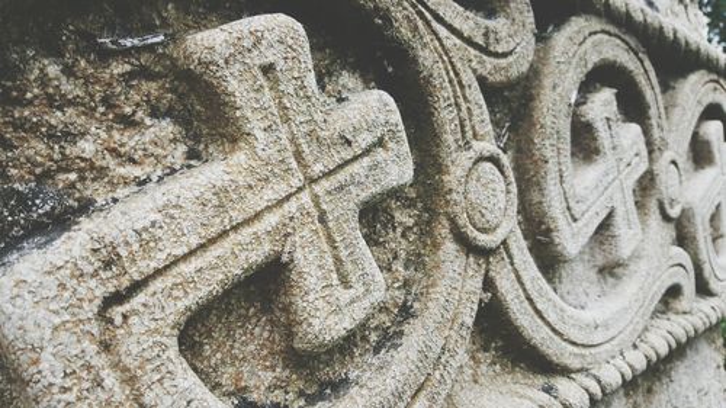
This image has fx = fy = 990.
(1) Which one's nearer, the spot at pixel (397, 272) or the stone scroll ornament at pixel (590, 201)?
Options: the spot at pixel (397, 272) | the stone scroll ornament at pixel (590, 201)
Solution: the spot at pixel (397, 272)
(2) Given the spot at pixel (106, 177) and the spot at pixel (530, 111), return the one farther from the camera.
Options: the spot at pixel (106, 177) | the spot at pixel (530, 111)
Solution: the spot at pixel (530, 111)
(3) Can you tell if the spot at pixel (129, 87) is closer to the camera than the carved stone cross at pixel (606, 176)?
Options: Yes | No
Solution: Yes
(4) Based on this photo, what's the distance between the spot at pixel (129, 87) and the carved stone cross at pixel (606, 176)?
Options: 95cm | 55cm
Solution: 55cm
